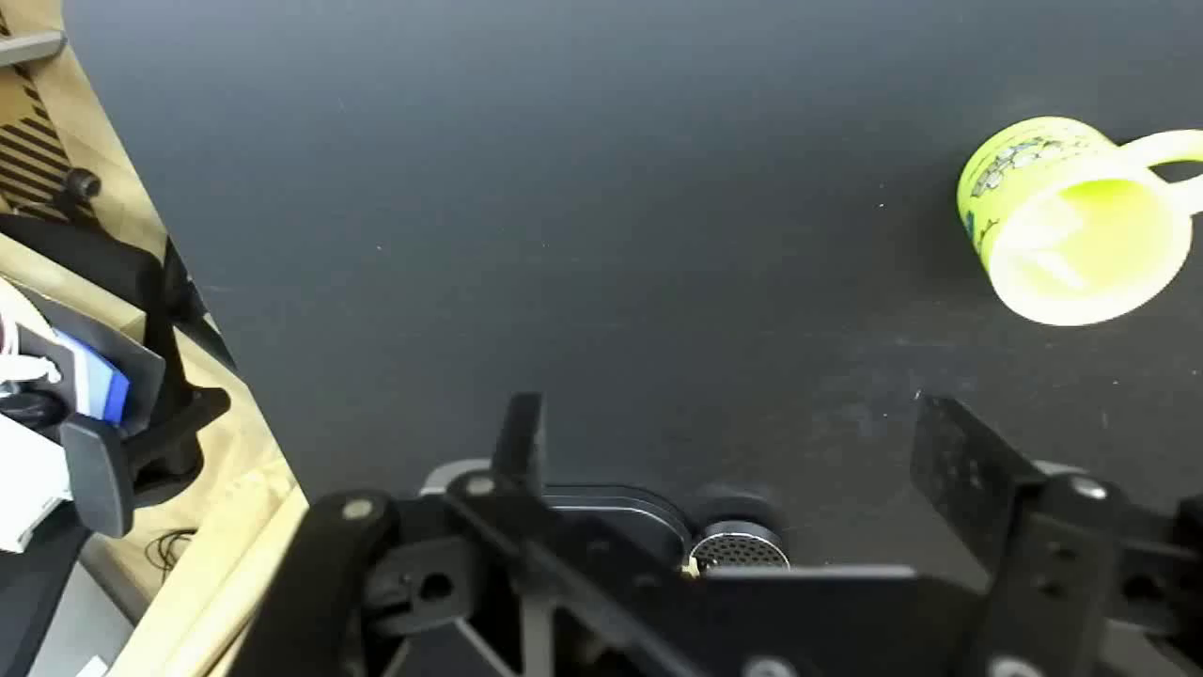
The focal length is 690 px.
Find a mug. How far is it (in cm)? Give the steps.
Pixel: (1067, 225)
Endpoints: (1079, 120), (1079, 325)
Apparent size = 325 - 120 = 205 px
True size: about 11.5 cm
Distance from the camera = focal length * true size / apparent size = 690 * 11.5 / 205 = 38.7 cm
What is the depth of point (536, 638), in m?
0.098
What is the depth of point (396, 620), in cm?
11.2
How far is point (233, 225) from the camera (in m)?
0.565
